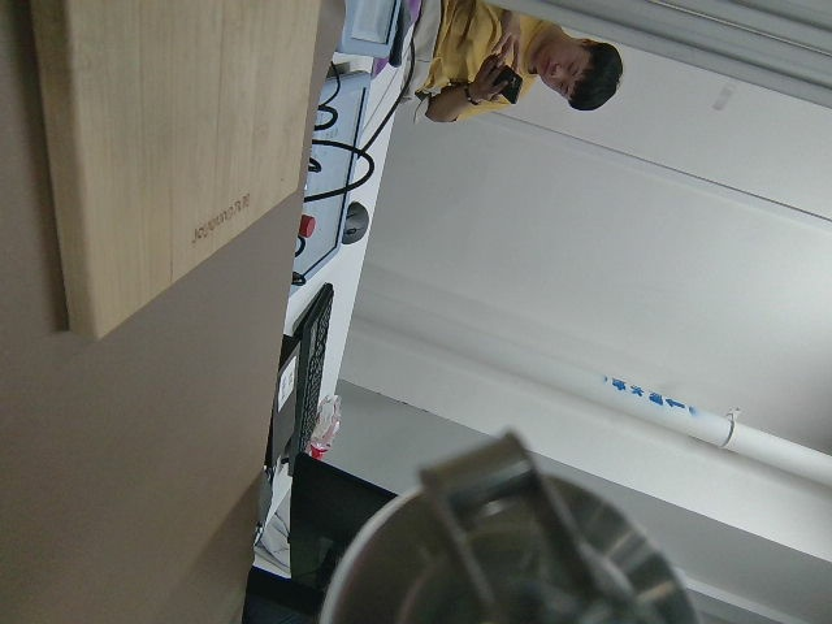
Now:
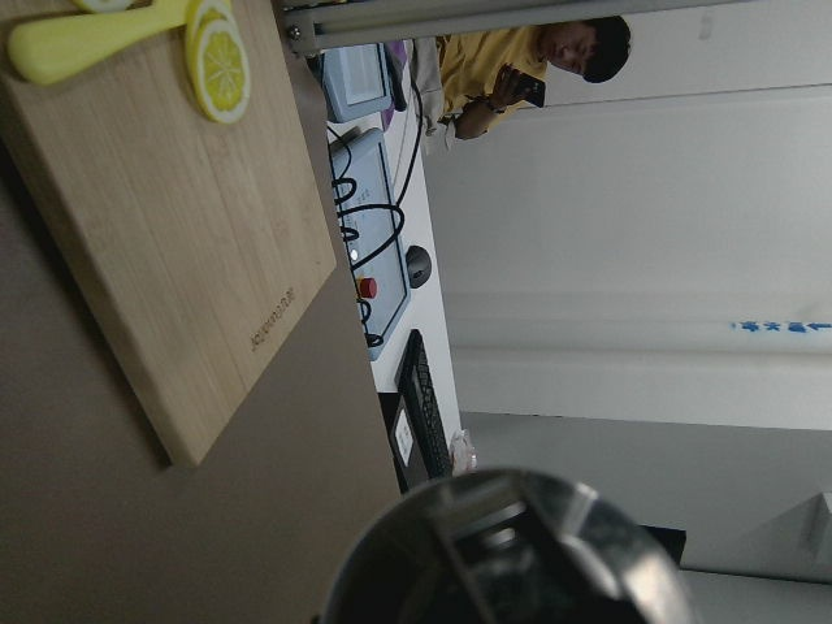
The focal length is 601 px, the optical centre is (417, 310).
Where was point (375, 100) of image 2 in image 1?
[375, 44]
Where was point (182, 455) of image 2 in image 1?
[86, 323]
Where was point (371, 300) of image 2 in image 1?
[305, 239]
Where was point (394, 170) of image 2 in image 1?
[366, 121]
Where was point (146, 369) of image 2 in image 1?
[83, 219]
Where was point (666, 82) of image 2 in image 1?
[629, 142]
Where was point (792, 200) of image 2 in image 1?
[692, 289]
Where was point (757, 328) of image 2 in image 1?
[624, 388]
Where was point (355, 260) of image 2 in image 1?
[307, 193]
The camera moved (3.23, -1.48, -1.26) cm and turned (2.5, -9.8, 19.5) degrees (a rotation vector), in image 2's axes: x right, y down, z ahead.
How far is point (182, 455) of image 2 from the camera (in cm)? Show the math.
Same point in image 1: (86, 323)
Lens distortion: small
Without the rotation = (86, 323) rotated by (-2.5, 9.8, -19.5) degrees = (232, 433)
Disparity in x = 232 − 182 = 50 px
Pixels from centre = 232 − 417 = -185 px
Depth = (focal length × move right − pixels from centre × move ahead) / disparity = (601 × 3.23 − (-185) × (-1.26)) / 50 = (1941.23 − 233.1) / 50 = 1708.13 / 50 = 34.2 cm
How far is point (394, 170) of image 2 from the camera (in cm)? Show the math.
Same point in image 1: (366, 121)
Lens distortion: small
Without the rotation = (366, 121) rotated by (-2.5, 9.8, -19.5) degrees = (412, 160)
Disparity in x = 412 − 394 = 18 px
Pixels from centre = 412 − 417 = -5 px
Depth = (focal length × move right − pixels from centre × move ahead) / disparity = (601 × 3.23 − (-5) × (-1.26)) / 18 = (1941.23 − 6.3) / 18 = 1934.93 / 18 = 107.5 cm
